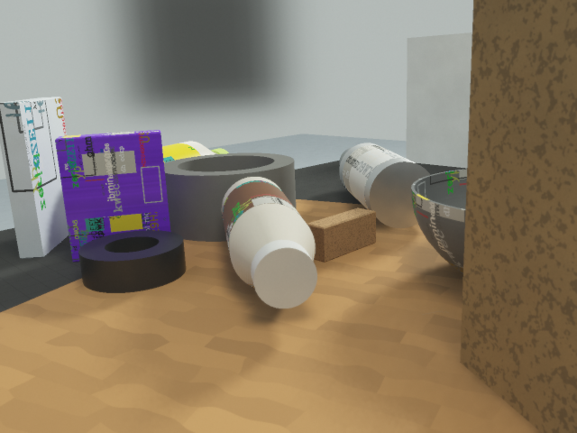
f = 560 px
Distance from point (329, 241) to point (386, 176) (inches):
3.3
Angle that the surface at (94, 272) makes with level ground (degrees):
90
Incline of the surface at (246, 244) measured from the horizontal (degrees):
61
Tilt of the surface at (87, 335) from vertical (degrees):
90
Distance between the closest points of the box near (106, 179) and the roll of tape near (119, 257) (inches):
0.3
